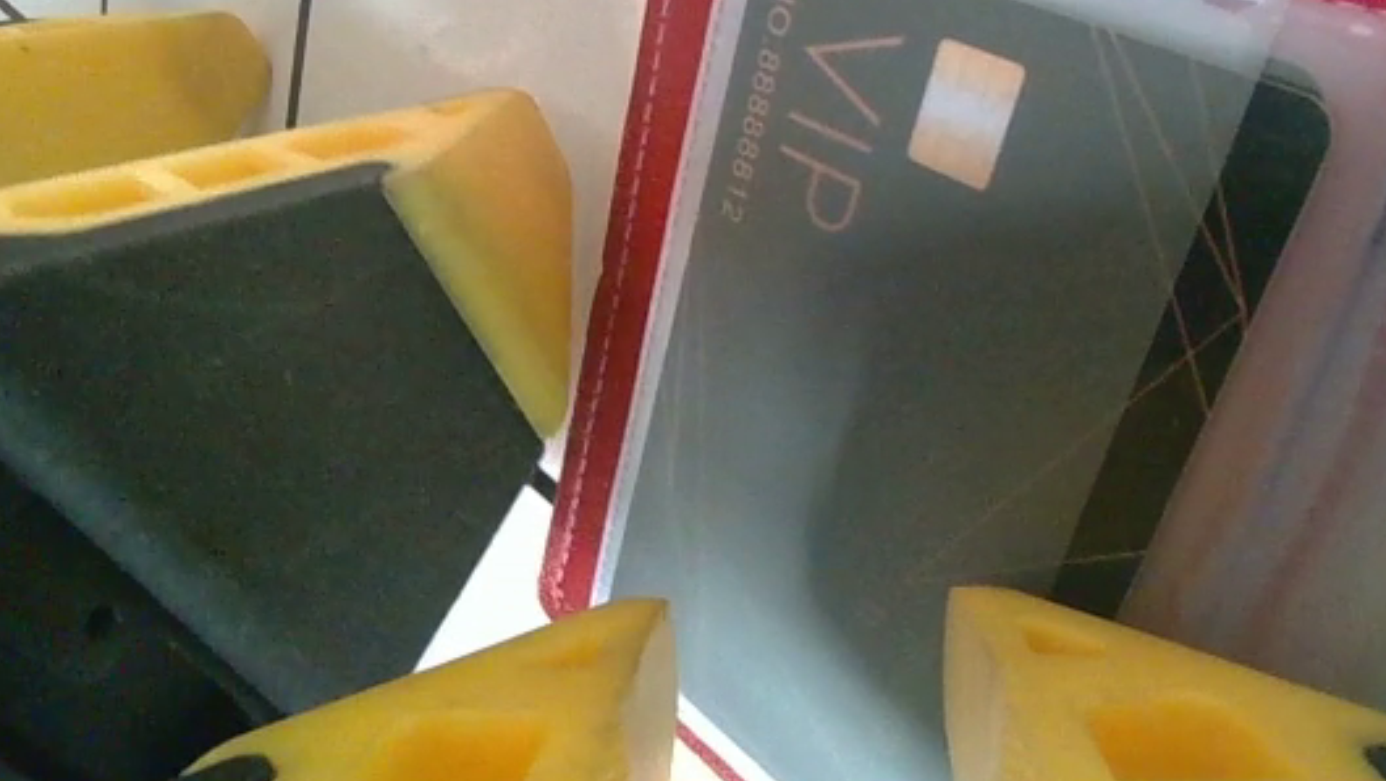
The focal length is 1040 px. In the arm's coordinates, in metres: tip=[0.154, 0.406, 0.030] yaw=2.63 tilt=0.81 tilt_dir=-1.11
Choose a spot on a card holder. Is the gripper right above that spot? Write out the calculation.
Card holder: pixel (761, 365)
Where the gripper would land: (889, 606)
Error right in the picture ≈ -0.015 m
Error up in the picture ≈ 0.023 m
Picture right, in the arm's axes = (cos(yaw), sin(yaw)) = (cos(2.63), sin(2.63)) = (-0.872, 0.490)
Picture up, in the arm's axes = (-sin(yaw), cos(yaw)) = (-0.490, -0.872)
Move = error right · picture right + error up · picture up = -0.015 · (-0.872, 0.490) + 0.023 · (-0.490, -0.872) = (0.002, -0.027) m
Target = tip + move = (0.154, 0.406) + (0.002, -0.027) = (0.156, 0.379) m
Length of the move = √(0.002² + (-0.027)²) = 0.027 m
Lined up (within 0.02 m)? 0.027 ≥ 0.02, so no
